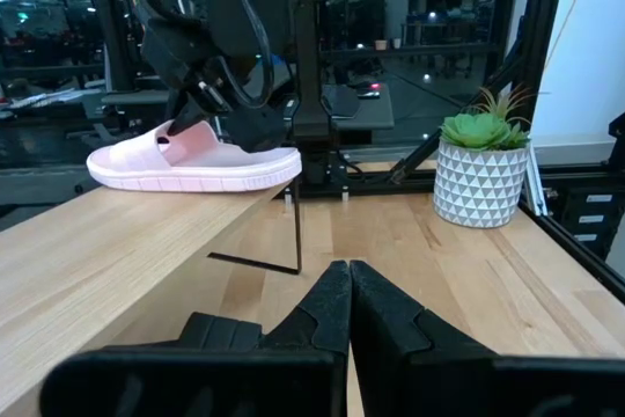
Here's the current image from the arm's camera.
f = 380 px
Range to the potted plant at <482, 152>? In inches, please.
21.4 inches.
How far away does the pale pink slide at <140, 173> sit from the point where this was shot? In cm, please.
39.6 centimeters.
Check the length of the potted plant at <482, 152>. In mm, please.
218 millimeters.
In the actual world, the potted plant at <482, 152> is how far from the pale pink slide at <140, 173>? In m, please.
0.456 meters.
